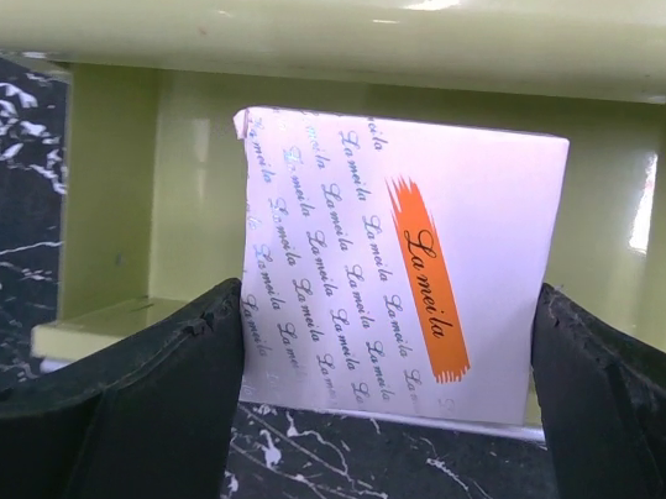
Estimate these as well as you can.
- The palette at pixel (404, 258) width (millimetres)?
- ~73 millimetres
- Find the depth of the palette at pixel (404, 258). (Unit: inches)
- ~5.1 inches
